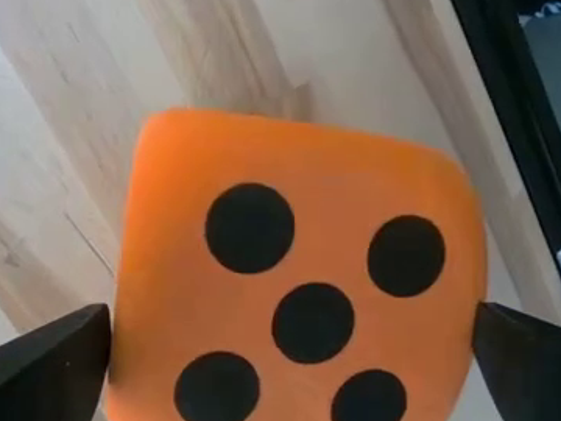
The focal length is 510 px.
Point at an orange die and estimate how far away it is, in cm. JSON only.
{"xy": [301, 281], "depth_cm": 9.8}
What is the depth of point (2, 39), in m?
0.156
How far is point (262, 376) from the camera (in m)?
0.100
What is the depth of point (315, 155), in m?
0.096
